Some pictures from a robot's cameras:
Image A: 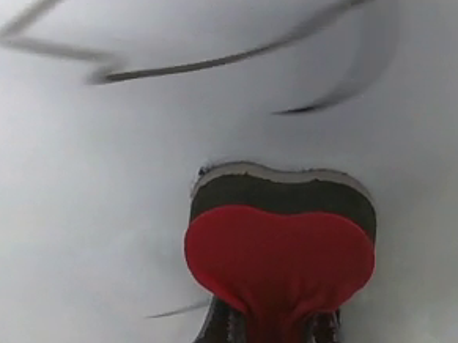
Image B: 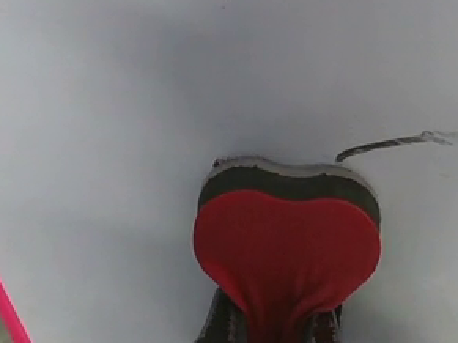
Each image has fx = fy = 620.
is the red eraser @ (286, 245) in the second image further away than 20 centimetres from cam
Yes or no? no
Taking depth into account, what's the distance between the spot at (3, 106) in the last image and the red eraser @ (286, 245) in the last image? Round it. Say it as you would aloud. eight centimetres
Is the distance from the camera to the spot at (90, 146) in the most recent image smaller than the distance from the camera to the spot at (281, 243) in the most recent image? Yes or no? no
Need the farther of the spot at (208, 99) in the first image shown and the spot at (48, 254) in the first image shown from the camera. the spot at (48, 254) in the first image shown
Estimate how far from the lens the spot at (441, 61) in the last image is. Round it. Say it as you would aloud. twelve centimetres
